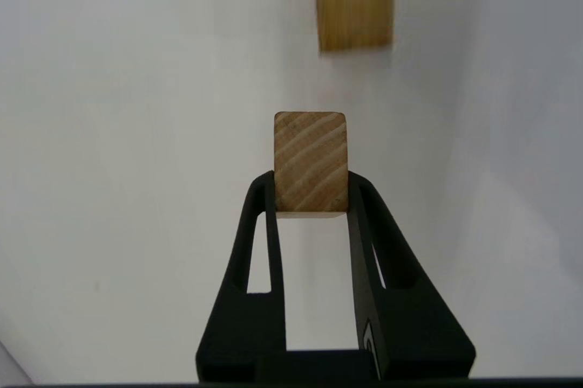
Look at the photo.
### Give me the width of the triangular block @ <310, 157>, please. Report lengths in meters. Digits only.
0.025

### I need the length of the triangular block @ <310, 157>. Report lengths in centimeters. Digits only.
3.6

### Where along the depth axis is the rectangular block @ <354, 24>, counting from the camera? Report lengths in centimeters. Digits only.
13.3

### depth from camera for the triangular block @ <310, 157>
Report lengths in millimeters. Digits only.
120

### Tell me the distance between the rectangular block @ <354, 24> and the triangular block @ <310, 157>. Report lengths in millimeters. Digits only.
57

